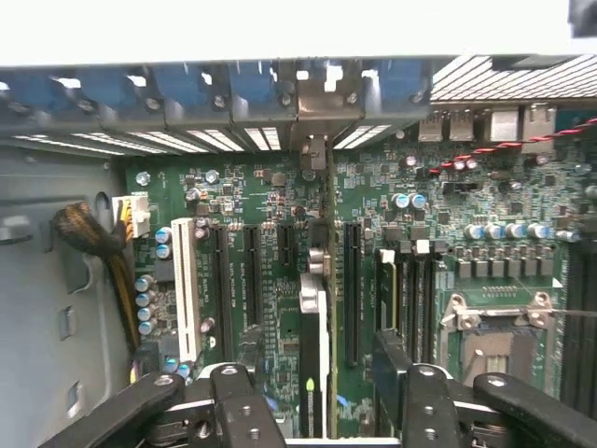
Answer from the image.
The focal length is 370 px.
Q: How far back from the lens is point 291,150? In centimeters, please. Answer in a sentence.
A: I'd estimate 21.9 cm.
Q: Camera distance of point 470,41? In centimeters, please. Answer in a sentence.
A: That's 7.3 cm.
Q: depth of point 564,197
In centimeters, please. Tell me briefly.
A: 22.9 cm or so.
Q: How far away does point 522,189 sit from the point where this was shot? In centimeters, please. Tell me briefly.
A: 22.7 cm, roughly.
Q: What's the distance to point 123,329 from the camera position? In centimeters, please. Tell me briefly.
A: Estimated at 22.7 cm.
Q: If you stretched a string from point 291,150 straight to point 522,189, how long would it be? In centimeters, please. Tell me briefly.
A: Approximately 14.6 cm.
